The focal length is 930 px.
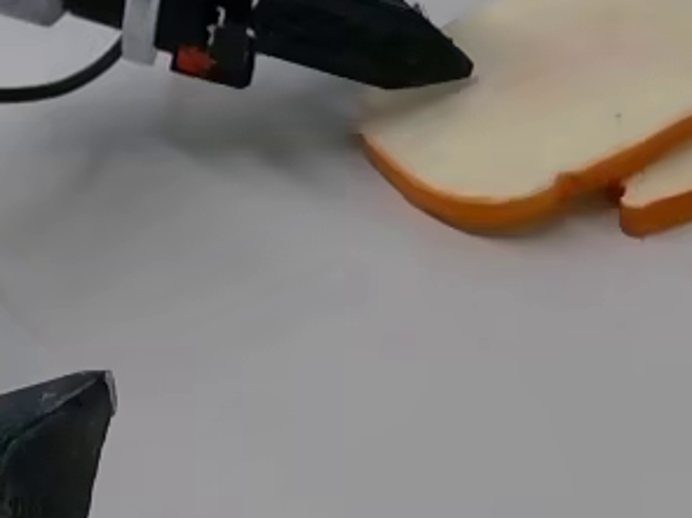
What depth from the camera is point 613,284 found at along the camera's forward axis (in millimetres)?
270

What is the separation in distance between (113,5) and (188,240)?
0.285 ft

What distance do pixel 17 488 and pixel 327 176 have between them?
259mm

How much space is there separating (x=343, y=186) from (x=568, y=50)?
10.3 centimetres

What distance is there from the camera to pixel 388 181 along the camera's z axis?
321 millimetres

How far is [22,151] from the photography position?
0.36 m

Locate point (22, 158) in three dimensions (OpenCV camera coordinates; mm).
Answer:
(-126, -39, 362)

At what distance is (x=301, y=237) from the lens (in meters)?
0.30

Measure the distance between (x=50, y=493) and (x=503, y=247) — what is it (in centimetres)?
22.3

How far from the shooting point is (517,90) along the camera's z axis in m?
0.34

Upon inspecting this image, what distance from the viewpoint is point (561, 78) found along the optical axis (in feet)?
1.10

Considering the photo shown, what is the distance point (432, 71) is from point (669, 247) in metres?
0.11

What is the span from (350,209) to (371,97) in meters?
0.06

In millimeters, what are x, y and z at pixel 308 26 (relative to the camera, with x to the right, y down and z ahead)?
(-13, -79, 321)

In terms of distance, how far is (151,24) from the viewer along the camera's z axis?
0.32 m

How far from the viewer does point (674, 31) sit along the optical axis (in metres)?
0.35

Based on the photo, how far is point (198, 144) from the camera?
1.157 feet

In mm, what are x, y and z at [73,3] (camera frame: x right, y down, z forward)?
(-96, -89, 329)
